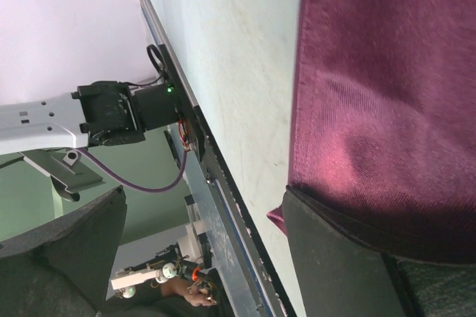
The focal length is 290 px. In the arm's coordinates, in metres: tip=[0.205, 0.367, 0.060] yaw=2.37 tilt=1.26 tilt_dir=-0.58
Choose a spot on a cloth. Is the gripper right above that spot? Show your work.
Cloth: pixel (388, 138)
Spot straight below the gripper: (287, 165)
Error right in the image: about 0.029 m
Error up in the image: about 0.071 m
Image right, in the arm's axes = (cos(yaw), sin(yaw)) = (cos(2.37), sin(2.37)) = (-0.717, 0.697)
Image up, in the arm's axes = (-sin(yaw), cos(yaw)) = (-0.697, -0.717)
Move = error right * image right + error up * image up = 0.029 * (-0.717, 0.697) + 0.071 * (-0.697, -0.717) = (-0.070, -0.031) m
Target = tip + move = (0.205, 0.367) + (-0.070, -0.031) = (0.135, 0.336) m
Distance to move = sqrt((-0.070)^2 + (-0.031)^2) = 0.077 m
Lined up (within 0.02 m)? 0.077 >= 0.02, so no
